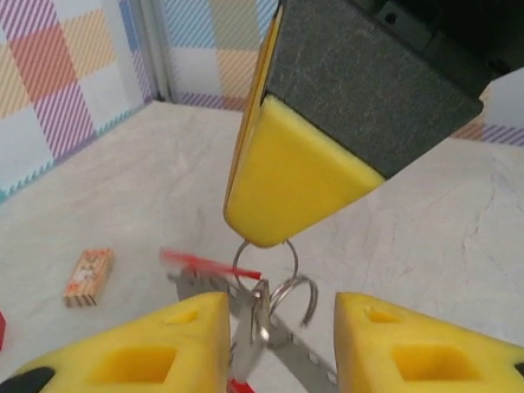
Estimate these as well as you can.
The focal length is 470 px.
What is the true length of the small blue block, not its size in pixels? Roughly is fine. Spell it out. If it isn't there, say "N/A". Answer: N/A
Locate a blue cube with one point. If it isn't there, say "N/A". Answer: N/A
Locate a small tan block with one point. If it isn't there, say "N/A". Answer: (89, 276)
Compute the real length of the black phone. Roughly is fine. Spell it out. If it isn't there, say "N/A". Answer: N/A
